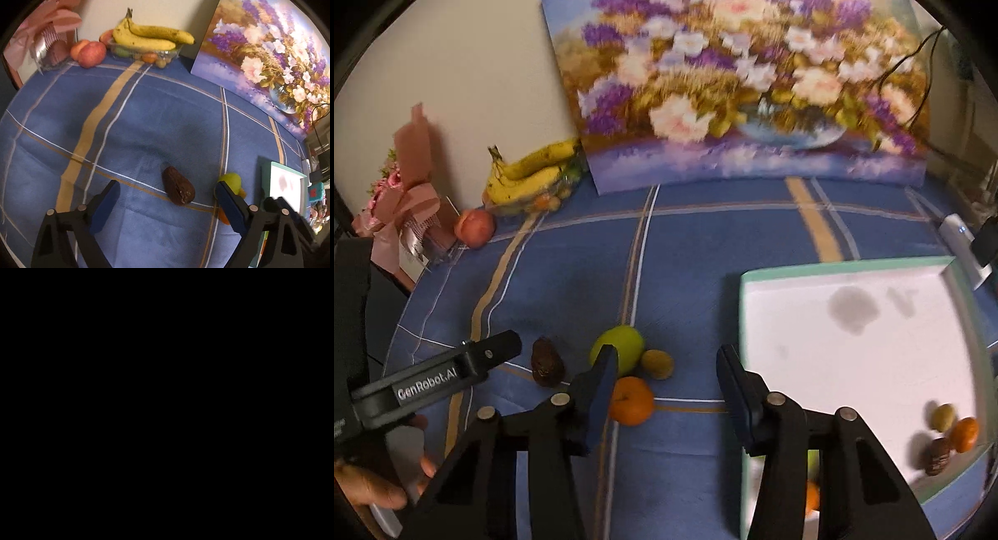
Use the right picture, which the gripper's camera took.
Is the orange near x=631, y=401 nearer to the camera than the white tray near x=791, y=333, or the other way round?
The orange
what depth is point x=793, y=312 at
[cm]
20.4 cm
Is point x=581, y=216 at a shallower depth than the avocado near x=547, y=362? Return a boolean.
False
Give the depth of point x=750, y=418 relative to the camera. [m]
0.070 m
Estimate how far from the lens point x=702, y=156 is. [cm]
32.1 cm
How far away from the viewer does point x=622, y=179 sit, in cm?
36.1 cm
